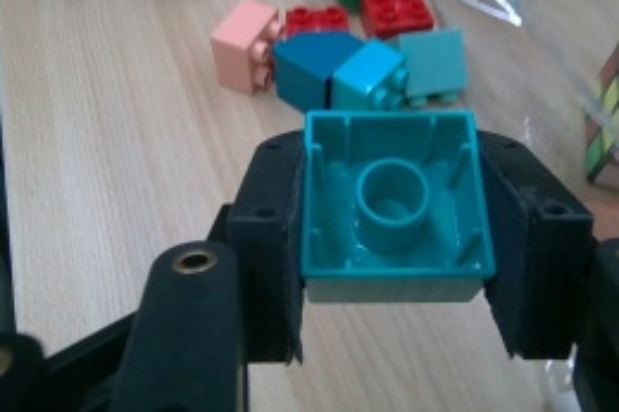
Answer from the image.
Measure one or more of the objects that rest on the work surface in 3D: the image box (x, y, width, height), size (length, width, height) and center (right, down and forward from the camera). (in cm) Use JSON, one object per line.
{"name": "blue toy brick", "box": [274, 31, 88, 81], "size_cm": [3.1, 3.0, 3.2], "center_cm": [0.2, -6.1, 23.9]}

